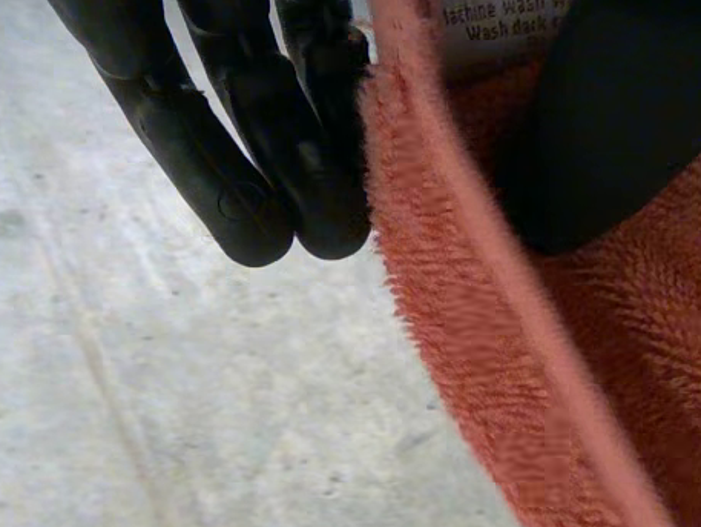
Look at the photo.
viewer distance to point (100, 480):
32.2 centimeters
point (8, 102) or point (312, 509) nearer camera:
Point (312, 509)
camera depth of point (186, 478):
32.5 centimeters
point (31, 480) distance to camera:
31.9 centimeters
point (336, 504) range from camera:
32.3 centimeters
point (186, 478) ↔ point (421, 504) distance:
12.6 centimeters
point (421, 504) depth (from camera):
32.6 centimeters
